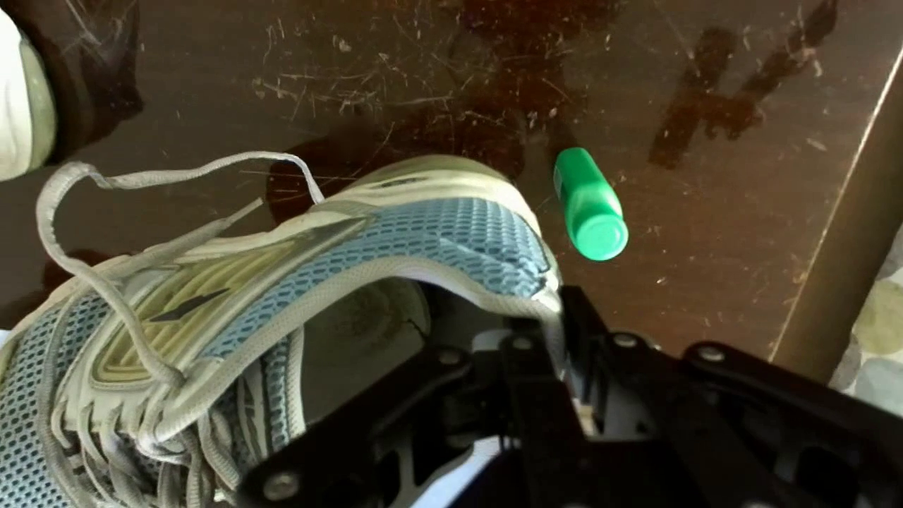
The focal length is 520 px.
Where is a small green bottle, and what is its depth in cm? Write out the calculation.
Position in the image: (592, 207)
Edges: (563, 211), (617, 196)
Size in the image = √((617 − 563)² + (211 − 196)²) = 56 px
Actual size ≈ 2.6 cm
Distance = focal length × actual size / size in the image = 520 × 2.6 / 56 = 24.1 cm
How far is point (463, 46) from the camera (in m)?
0.286
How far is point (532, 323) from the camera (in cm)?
14.0
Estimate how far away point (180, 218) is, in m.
0.348
